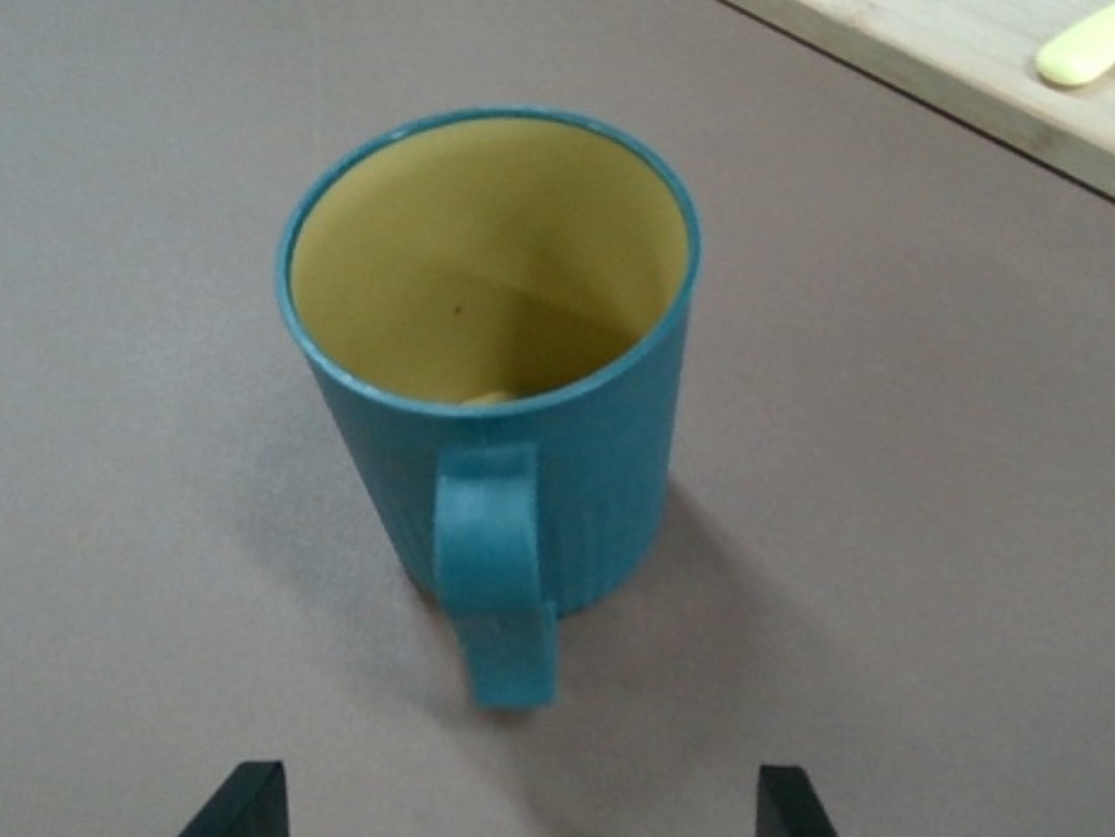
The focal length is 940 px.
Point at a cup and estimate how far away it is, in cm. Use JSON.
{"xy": [489, 268], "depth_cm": 23.1}
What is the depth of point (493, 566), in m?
0.158
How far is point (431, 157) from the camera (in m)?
0.201
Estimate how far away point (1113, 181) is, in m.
0.315
